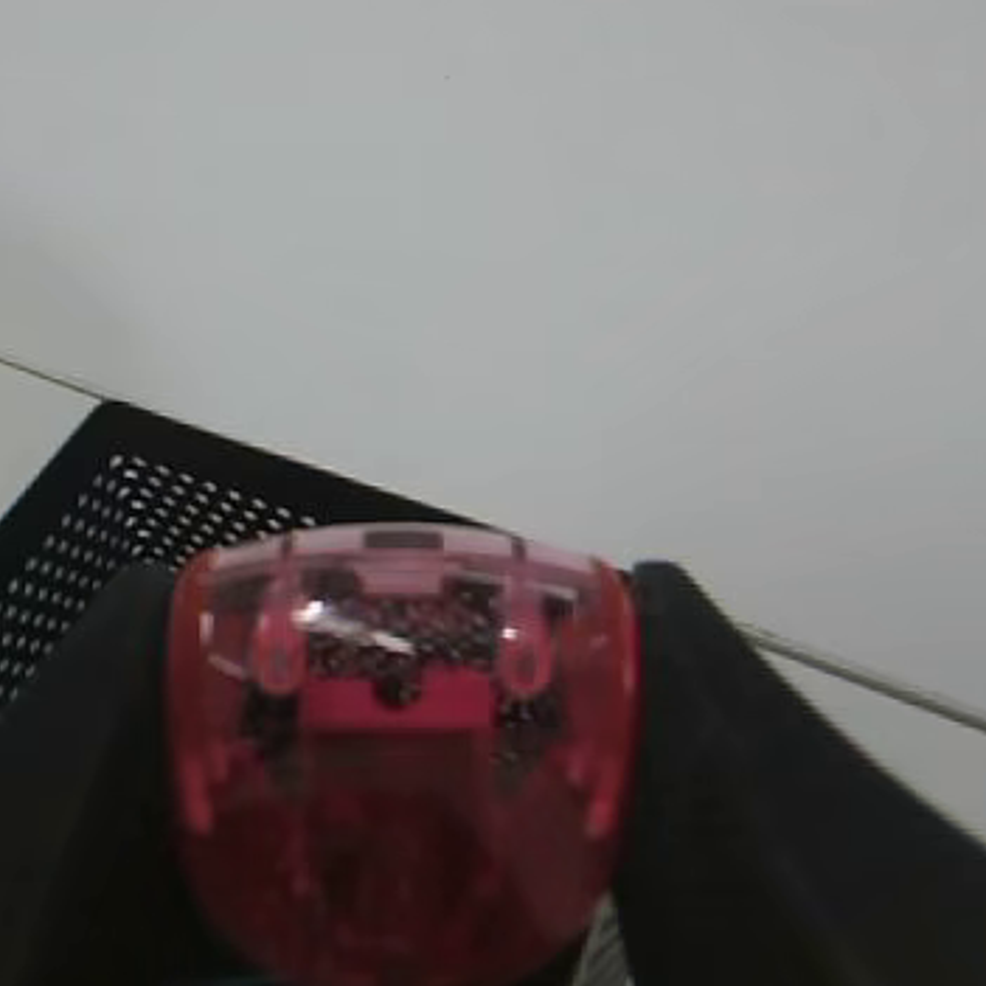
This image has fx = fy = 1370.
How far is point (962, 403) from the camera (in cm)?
29.8
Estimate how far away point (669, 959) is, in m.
0.10
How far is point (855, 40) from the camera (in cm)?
40.8
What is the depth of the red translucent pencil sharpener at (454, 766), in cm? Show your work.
True size ≈ 3.2 cm
Endpoints: (172, 766), (627, 766)
Apparent size = 627 − 172 = 455 px
Depth = focal length × true size / apparent size = 1370 × 3.2 / 455 = 9.6 cm
